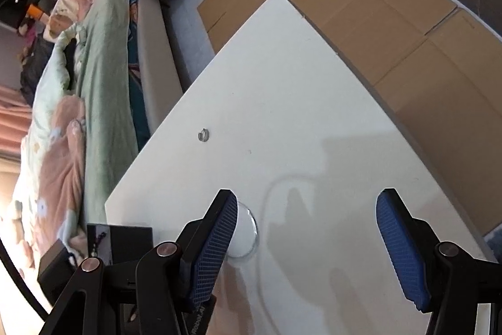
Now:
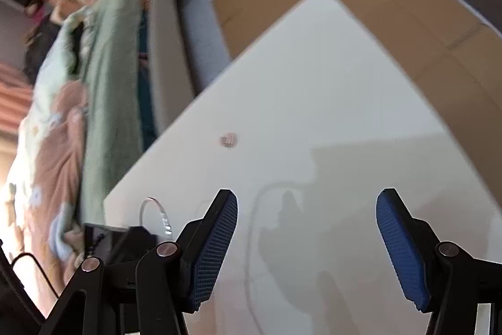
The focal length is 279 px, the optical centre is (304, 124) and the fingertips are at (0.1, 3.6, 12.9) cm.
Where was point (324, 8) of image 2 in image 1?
[280, 9]
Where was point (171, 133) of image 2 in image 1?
[161, 133]
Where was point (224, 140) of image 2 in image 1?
[200, 135]
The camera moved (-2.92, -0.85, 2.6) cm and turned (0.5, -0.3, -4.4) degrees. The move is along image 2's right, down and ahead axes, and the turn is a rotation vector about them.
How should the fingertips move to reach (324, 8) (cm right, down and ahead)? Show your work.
In image 1: (280, 9)
Lens distortion: small
Corrected for the turn = (280, 9) rotated by (-0.5, 0.3, 4.4) degrees = (290, 10)
Disparity in x = 290 - 324 = -34 px
Pixels from centre = 290 - 304 = -14 px
Depth = (focal length * move right - pixels from centre * move ahead) / disparity = (279 * (-2.92) - (-14) * 2.6) / (-34) = (-814.68 - (-36.4)) / (-34) = -778.28 / (-34) = 22.9 cm
Right of the camera ~ 1.7 cm
Down from the camera ~ -10.2 cm
Offset = (right, down, depth) - fingertips = (1.7, -10.2, 22.9) - (0.1, 3.6, 12.9) = (1.6, -13.8, 10.0) cm
If I closed now, would that point be between the fingertips? no
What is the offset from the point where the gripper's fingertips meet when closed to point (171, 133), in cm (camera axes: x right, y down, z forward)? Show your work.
In image 1: (161, 133)
Lens distortion: too large to triangulate
Depth by eye ~ 28.7 cm
Right of the camera ~ -14.9 cm
Down from the camera ~ 1.0 cm
Offset = (right, down, depth) - fingertips = (-14.9, 1.0, 28.7) - (0.1, 3.6, 12.9) = (-15.0, -2.6, 15.8) cm
If I closed now, would that point be between the fingertips? no
